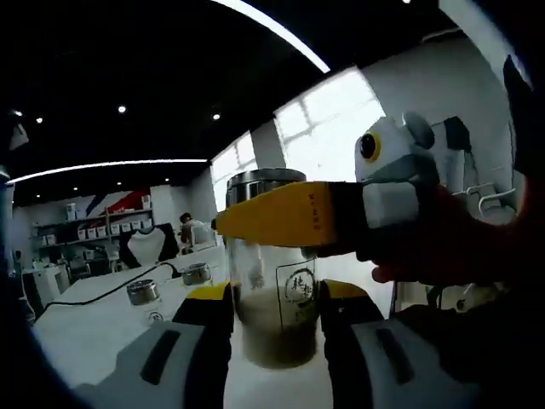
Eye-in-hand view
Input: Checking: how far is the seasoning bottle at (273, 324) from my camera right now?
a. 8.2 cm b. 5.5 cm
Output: a
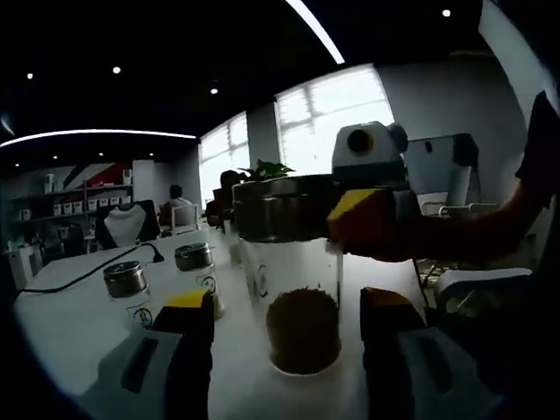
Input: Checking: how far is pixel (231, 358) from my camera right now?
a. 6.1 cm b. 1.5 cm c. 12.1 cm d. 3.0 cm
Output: c
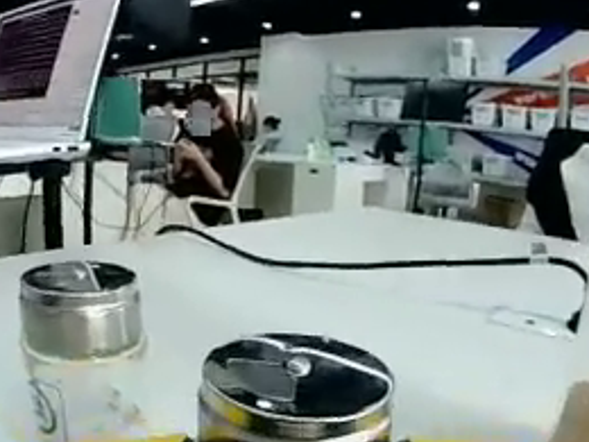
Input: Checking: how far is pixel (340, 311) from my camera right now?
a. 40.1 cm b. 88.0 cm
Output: a
